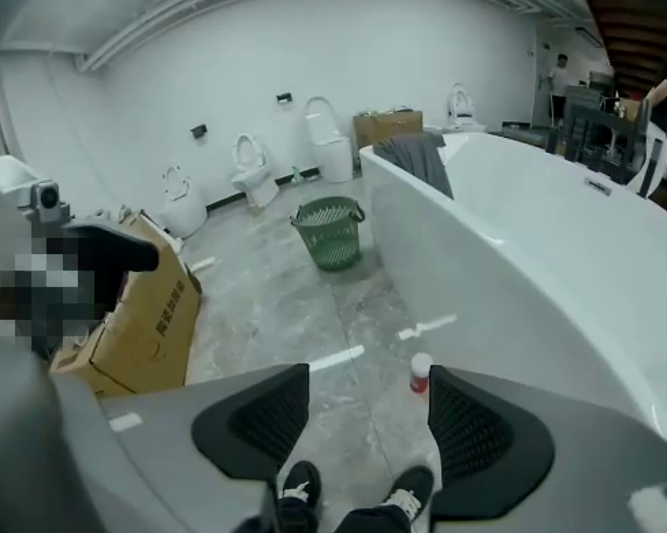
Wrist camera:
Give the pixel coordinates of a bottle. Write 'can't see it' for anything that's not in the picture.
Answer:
(x=418, y=372)
